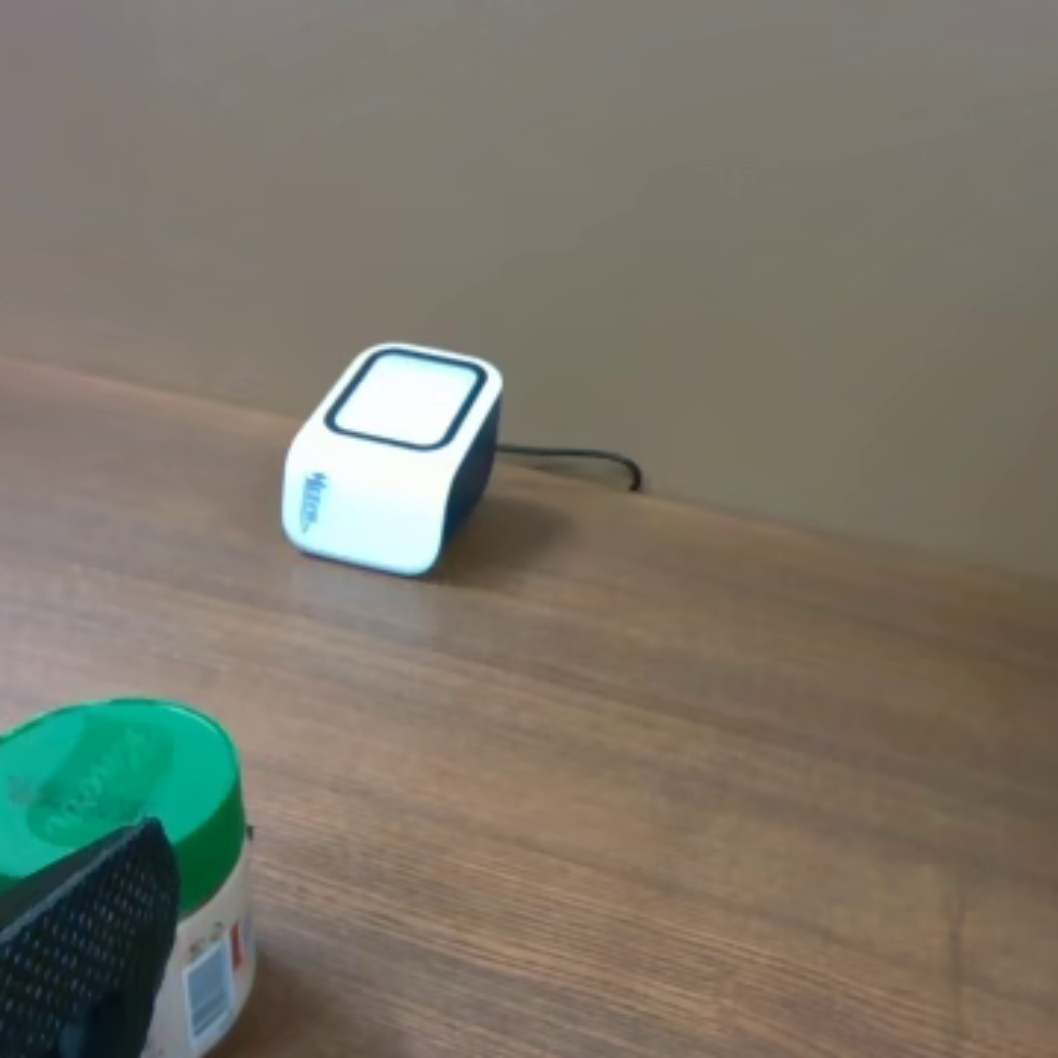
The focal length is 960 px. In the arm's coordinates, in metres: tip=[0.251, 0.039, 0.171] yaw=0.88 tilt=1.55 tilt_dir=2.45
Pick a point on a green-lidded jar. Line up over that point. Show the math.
Green-lidded jar: at (119, 762)
Going straight down, the gripper lands: below the image
Offset right in the image: about -0.117 m
Offset up in the image: about 0.116 m
Image right, in the arm's axes = (cos(yaw), sin(yaw)) = (cos(0.88), sin(0.88)) = (0.637, 0.771)
Image up, in the arm's axes = (-sin(yaw), cos(yaw)) = (-0.771, 0.637)
Move = offset right * image right + offset up * image up = -0.117 * (0.637, 0.771) + 0.116 * (-0.771, 0.637) = (-0.164, -0.016) m
Goal = tip + move = (0.251, 0.039) + (-0.164, -0.016) = (0.087, 0.023) m
Length of the move = sqrt((-0.164)^2 + (-0.016)^2) = 0.165 m
Lined up before moving (within 0.02 m)? 0.165 >= 0.02, so no
